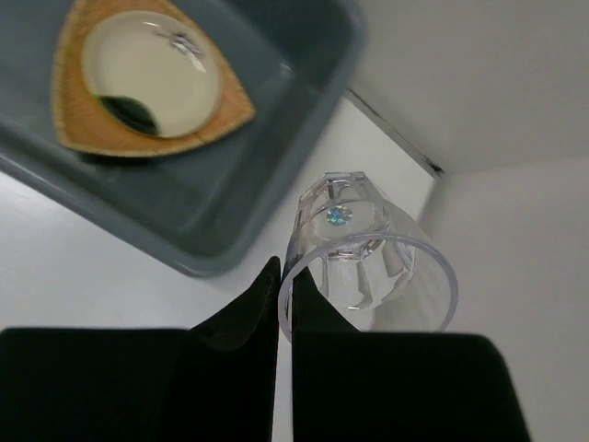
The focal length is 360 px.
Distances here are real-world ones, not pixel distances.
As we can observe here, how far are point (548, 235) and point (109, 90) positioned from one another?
58.5 centimetres

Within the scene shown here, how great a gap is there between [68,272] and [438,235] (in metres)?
0.565

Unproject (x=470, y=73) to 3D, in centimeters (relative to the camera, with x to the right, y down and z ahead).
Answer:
(21.9, -18.9, 46.6)

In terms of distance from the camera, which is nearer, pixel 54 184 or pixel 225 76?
pixel 54 184

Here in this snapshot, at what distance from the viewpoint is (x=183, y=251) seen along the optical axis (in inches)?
13.47

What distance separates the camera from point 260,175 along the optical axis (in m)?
0.420

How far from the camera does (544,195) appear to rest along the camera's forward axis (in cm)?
52.0

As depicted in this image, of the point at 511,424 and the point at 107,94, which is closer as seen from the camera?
the point at 511,424

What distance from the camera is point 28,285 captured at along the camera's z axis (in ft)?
1.301

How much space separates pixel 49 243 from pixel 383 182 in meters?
0.500

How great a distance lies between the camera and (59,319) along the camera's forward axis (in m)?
0.409

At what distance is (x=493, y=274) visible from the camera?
0.517m

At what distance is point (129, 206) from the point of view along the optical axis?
0.435 m

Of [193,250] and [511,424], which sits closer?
[511,424]

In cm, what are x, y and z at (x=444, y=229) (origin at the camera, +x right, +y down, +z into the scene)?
(25.3, 2.0, 63.9)

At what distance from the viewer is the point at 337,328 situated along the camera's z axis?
81 mm

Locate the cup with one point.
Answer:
(369, 252)

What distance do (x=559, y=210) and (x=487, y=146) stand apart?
0.147 m
